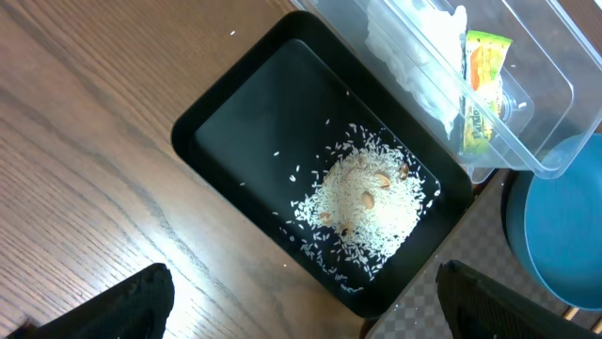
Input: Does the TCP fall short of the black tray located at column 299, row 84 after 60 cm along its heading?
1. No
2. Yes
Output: 1
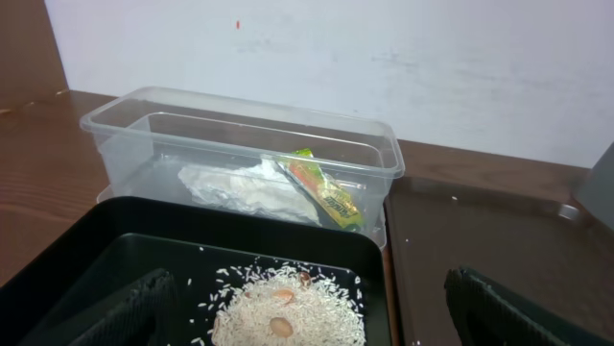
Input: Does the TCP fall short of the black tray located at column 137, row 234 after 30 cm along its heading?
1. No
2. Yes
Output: 1
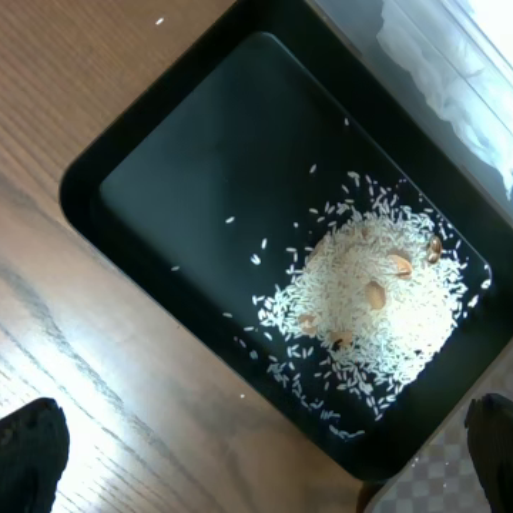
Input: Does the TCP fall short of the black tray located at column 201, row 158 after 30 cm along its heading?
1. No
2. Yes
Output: 1
